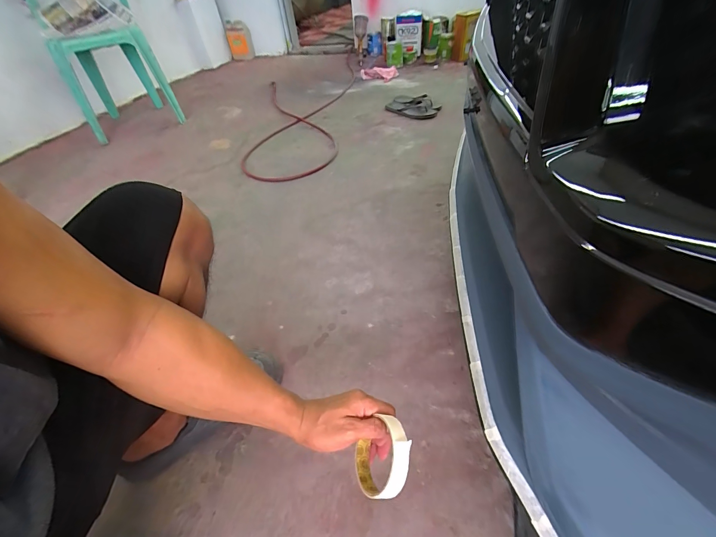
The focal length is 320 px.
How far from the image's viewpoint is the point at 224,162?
1.372 meters

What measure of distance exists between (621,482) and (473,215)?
1.713 ft

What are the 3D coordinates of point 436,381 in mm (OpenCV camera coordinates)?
(149, 214, 610)

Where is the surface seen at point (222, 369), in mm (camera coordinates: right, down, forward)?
(-146, 109, 350)

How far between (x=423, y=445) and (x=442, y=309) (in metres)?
0.289

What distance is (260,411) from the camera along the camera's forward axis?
368mm

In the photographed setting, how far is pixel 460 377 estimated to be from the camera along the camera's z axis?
0.604 meters

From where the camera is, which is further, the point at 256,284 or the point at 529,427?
the point at 256,284

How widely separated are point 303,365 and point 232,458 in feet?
0.631

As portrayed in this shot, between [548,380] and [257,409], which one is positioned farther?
[257,409]

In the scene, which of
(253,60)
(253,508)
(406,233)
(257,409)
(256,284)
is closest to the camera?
(257,409)

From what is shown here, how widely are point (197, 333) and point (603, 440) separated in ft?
1.258

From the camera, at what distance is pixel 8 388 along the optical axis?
0.205m

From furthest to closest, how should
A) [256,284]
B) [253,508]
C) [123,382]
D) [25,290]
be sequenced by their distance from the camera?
[256,284] > [253,508] > [123,382] > [25,290]

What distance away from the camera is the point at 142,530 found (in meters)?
0.482

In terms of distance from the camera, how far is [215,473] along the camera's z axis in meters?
0.528

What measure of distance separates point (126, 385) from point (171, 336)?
2.37 inches

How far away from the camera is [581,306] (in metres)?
0.333

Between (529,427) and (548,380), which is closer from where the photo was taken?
(548,380)

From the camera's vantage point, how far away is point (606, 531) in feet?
0.866

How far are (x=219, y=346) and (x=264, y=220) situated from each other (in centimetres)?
70.2

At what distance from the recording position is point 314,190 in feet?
3.654

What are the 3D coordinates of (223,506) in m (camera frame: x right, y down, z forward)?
(-0.208, 0.367, 0.499)
